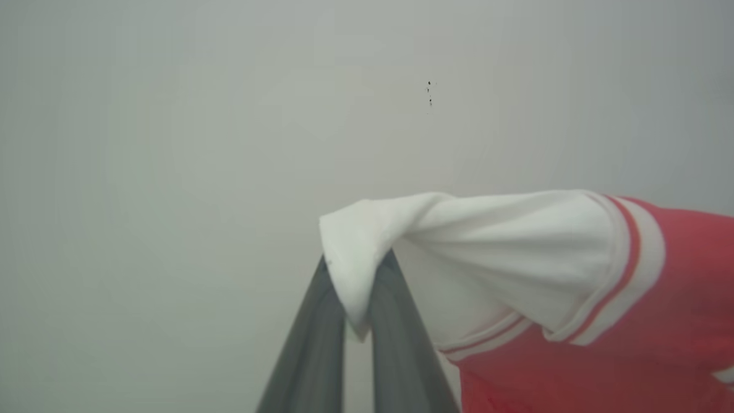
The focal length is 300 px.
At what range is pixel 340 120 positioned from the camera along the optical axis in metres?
0.435

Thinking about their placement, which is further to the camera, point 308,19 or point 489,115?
point 489,115

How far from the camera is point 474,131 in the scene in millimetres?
463

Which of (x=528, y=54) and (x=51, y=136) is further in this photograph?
(x=528, y=54)

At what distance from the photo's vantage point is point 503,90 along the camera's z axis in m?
0.460

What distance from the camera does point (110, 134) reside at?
15.36 inches

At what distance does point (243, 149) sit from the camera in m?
0.420

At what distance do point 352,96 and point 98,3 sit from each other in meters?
0.344

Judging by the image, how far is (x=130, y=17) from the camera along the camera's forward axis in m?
0.373

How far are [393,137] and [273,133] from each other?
17.1 centimetres

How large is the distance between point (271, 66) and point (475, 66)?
29.7 cm

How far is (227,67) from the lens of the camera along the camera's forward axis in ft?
1.325

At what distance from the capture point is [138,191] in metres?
0.404

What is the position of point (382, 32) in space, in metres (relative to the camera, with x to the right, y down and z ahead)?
(0.022, -0.247, 0.423)

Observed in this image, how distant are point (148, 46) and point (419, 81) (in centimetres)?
36.8

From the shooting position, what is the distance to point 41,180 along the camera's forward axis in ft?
1.239

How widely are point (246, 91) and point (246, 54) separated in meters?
0.049

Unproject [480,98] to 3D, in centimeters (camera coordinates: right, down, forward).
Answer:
(17.3, -16.6, 45.8)

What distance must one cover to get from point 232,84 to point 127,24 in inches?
5.77

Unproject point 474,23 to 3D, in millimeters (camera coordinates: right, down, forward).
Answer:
(160, -273, 438)
